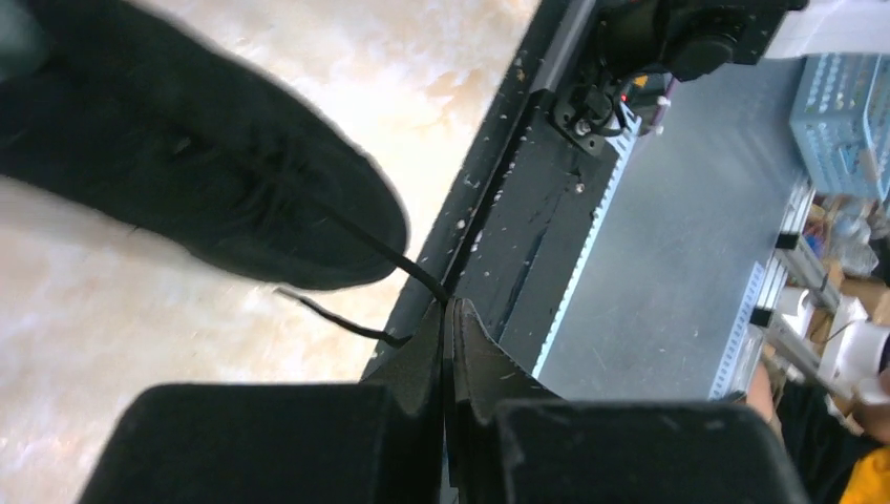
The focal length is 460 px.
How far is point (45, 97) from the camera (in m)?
0.134
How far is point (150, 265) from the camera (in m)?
0.241
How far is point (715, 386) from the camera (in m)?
0.633
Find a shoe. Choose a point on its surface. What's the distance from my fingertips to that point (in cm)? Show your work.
Where the fingertips would meet: at (452, 311), depth ~ 14.9 cm
Shoe: at (187, 149), depth ~ 16.8 cm
Ahead = object depth - fingertip depth = 16.8 - 14.9 = 1.9 cm
Right of the fingertips ~ -9.9 cm
Down from the fingertips ~ -5.8 cm
Distance = sqrt(ahead**2 + right**2 + down**2) = sqrt(1.9**2 + (-9.9)**2 + (-5.8)**2) = 11.6 cm
